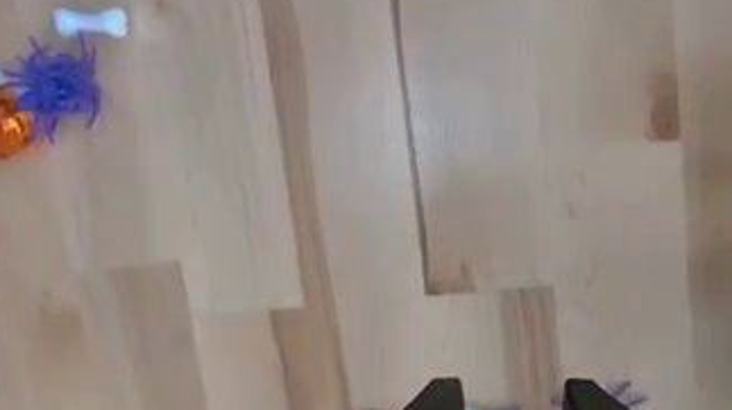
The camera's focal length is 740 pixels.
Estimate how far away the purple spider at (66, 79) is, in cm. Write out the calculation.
True size ≈ 2.8 cm
Edges: (18, 99), (94, 69)
Size in pixels = √((94 - 18)² + (99 - 69)²) = 82 px
Depth = focal length · true size / size in pixels = 740 · 2.8 / 82 = 25.3 cm
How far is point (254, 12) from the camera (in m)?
0.241
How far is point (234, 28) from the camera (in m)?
0.243
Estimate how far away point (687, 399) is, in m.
0.249
